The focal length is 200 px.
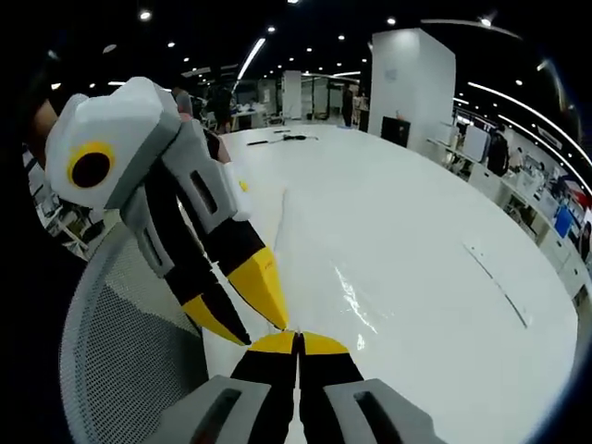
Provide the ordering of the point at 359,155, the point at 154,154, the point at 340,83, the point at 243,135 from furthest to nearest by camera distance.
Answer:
1. the point at 340,83
2. the point at 243,135
3. the point at 359,155
4. the point at 154,154

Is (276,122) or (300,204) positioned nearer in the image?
(300,204)

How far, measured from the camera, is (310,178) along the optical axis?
597mm

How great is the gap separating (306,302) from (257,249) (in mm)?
197

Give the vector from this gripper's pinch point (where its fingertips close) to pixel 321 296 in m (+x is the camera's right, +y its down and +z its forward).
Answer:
(0.025, 0.034, 0.154)

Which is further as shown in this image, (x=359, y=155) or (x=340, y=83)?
(x=340, y=83)

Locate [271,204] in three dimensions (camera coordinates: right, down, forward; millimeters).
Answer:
(-62, -78, 476)

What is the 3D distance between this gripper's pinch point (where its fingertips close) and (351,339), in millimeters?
142

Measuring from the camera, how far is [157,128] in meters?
0.067

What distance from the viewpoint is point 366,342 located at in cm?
22.2

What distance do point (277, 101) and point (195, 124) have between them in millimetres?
6341

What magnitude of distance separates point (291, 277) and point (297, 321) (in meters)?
0.078

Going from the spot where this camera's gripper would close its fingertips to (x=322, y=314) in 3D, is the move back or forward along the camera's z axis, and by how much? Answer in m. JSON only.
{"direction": "forward", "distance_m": 0.131}

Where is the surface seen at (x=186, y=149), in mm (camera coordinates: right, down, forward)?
(-61, -48, 88)

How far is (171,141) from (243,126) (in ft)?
16.698

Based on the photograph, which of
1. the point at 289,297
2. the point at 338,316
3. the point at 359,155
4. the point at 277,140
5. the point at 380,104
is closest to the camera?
the point at 338,316

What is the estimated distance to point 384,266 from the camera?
1.061ft

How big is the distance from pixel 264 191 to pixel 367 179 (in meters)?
0.343

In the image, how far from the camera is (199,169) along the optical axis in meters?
0.091

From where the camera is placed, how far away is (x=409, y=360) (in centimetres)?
19.3

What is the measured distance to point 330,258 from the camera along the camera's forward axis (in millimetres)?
341

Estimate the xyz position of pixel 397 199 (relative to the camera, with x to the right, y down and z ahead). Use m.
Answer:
(0.296, -0.110, 0.516)

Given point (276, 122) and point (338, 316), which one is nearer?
point (338, 316)

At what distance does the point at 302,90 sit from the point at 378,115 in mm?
3799

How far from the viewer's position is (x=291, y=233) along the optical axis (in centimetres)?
39.2

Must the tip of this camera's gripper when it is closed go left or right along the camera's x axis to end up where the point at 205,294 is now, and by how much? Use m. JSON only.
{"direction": "left", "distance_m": 0.068}

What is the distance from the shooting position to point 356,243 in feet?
1.216
